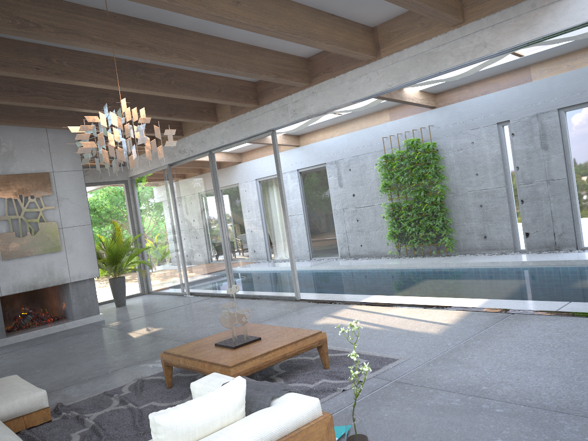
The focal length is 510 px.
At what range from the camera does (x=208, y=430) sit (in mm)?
2288

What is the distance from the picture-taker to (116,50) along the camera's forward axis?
5.31 m

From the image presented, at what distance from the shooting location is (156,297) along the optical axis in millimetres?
11061

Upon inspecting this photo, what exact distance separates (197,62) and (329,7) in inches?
63.7

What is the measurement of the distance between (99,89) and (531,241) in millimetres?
7861

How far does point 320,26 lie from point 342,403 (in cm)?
397

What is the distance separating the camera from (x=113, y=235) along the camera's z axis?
35.4 ft

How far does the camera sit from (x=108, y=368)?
5.66 meters

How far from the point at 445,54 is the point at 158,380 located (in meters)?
4.55

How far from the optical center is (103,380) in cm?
521

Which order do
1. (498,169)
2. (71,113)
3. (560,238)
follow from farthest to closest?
(498,169), (560,238), (71,113)

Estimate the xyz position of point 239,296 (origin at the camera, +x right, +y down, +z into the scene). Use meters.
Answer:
(-0.99, 1.38, 9.31)

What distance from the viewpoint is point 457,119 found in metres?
10.2

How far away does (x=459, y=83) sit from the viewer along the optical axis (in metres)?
9.96

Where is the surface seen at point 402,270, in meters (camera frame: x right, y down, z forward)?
(2.14, 0.99, 10.01)

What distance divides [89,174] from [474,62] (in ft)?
28.2

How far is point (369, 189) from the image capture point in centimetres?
1206

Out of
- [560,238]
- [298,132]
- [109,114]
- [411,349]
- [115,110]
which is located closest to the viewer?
[109,114]

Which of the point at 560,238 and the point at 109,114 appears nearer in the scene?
the point at 109,114

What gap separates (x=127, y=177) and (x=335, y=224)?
17.0 feet

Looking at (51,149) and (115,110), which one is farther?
(51,149)

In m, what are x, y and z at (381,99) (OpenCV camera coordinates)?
(1.64, -2.28, 9.54)

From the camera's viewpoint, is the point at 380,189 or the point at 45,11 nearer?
the point at 45,11
